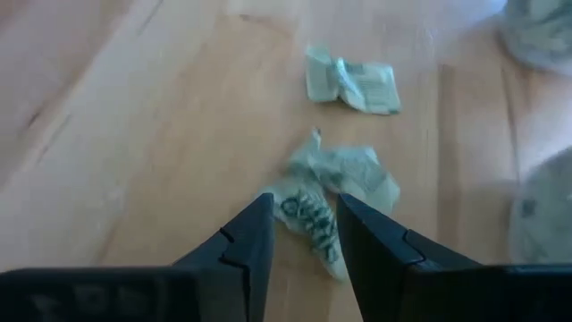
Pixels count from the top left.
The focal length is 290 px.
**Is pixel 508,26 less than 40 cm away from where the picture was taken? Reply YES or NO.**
YES

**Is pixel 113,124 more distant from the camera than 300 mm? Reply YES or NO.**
NO

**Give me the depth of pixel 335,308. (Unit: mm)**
114 mm, roughly.

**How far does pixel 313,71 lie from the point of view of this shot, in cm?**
I'd estimate 14.9 cm.

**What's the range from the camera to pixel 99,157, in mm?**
I'd say 123 mm.

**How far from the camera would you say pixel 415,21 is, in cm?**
Approximately 19.0 cm.

